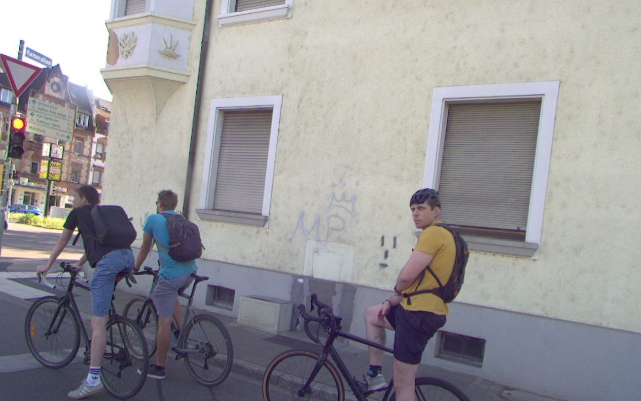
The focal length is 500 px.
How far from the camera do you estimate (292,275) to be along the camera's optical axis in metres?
7.69

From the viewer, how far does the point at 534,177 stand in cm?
633

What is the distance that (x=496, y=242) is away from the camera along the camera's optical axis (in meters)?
6.27

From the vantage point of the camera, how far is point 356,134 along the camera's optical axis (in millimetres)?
7518

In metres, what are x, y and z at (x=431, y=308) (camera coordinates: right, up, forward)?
(0.76, -0.72, 3.43)

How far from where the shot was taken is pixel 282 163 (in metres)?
8.11

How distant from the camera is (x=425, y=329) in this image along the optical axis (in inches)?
134

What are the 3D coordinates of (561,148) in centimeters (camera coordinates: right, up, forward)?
(289, 59, 623)

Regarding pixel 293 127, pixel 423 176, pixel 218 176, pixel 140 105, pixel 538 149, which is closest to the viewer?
pixel 538 149

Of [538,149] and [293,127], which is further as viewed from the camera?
[293,127]

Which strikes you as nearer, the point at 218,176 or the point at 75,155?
the point at 218,176

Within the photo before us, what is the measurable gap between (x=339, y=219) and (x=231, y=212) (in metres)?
2.12

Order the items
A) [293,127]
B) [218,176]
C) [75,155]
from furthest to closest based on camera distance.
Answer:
1. [75,155]
2. [218,176]
3. [293,127]

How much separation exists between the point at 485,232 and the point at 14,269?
1006cm

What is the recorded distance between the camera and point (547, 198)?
6.20 metres

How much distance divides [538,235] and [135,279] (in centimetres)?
467

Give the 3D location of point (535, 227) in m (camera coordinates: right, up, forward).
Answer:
(2.62, -0.33, 6.21)

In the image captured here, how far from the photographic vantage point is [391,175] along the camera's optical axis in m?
7.20

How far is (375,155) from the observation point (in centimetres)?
733

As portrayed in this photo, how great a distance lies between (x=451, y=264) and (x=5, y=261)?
12.5 m

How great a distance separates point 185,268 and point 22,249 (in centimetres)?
1454

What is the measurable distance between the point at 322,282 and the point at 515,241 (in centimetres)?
273

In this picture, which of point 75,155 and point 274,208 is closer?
point 274,208
